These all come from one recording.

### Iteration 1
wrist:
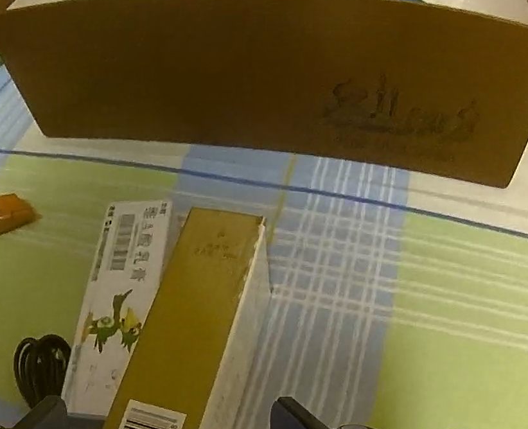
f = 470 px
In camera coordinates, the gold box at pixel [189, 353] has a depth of 6.8 inches.
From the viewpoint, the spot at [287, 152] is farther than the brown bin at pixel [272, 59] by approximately 2.4 inches.

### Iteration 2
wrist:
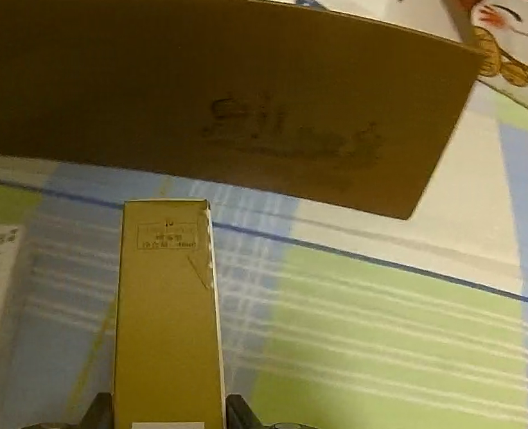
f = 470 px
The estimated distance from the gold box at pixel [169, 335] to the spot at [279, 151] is 5.8 inches.
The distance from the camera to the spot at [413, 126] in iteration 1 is 10.8 inches.
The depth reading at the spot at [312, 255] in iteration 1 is 10.6 inches.

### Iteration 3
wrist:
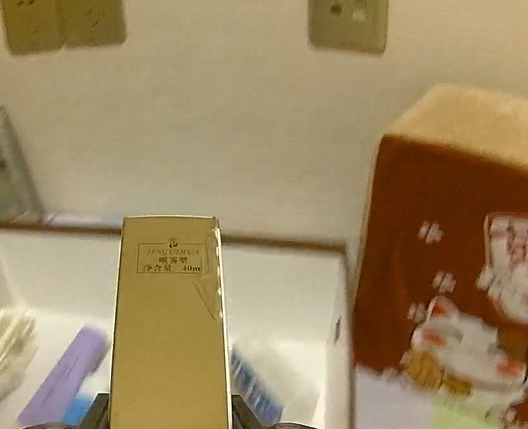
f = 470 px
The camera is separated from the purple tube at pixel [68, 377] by 14.8 inches.
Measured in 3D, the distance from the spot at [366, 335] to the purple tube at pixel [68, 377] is 10.5 inches.
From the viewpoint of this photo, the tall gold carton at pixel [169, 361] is 4.8 inches away.

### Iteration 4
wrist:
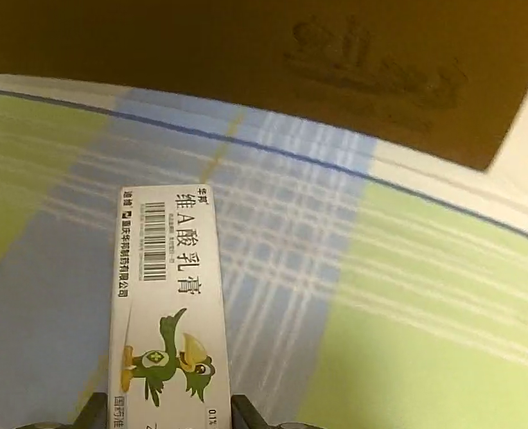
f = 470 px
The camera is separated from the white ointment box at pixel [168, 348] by 5.3 inches.
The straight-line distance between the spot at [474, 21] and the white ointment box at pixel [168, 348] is 7.5 inches.
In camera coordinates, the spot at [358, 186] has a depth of 9.6 inches.
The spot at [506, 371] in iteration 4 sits 7.3 inches from the camera.
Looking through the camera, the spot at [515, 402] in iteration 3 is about 14.0 inches away.
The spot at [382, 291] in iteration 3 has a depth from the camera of 15.3 inches.
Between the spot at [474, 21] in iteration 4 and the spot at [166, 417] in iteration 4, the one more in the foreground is the spot at [166, 417] in iteration 4.
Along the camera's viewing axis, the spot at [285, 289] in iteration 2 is 9.6 inches out.
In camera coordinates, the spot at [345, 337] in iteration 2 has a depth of 9.0 inches.
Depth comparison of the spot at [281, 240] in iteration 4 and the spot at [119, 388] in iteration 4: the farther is the spot at [281, 240] in iteration 4.
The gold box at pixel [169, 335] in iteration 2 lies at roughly 5.0 inches from the camera.
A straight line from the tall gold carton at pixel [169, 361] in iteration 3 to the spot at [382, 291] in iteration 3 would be 11.6 inches long.
